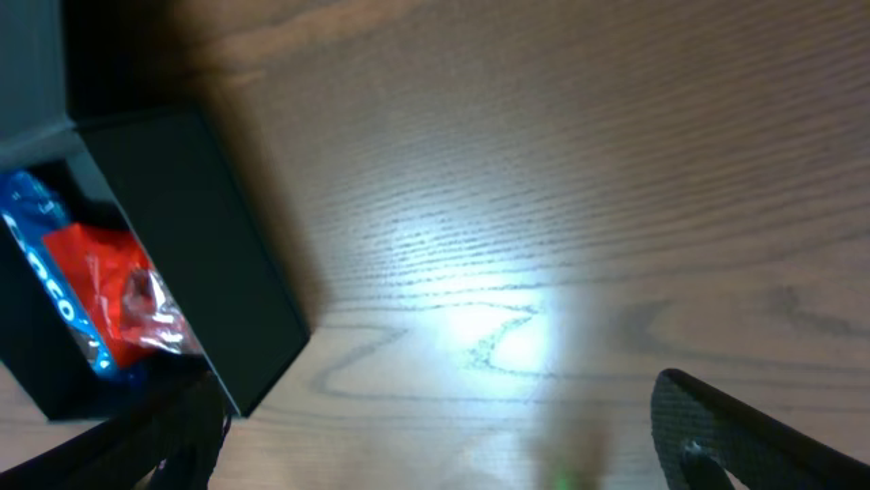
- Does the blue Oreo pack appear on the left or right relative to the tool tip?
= left
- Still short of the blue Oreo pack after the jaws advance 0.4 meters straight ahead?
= No
